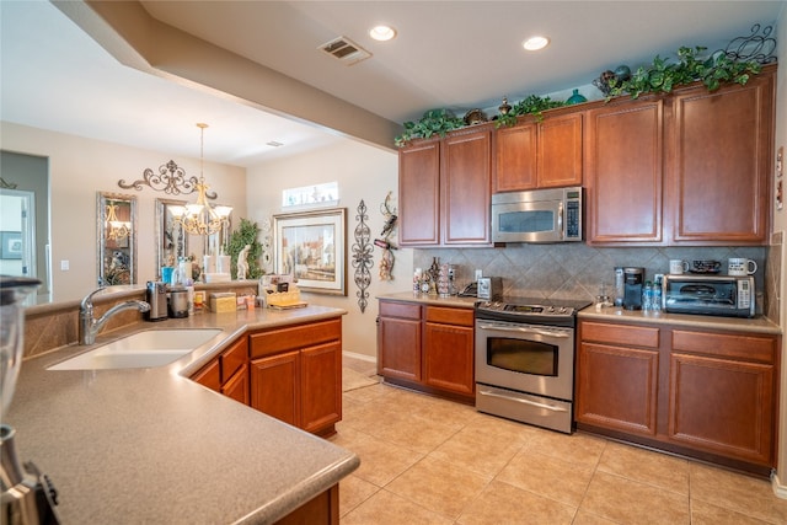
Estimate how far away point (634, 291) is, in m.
2.949
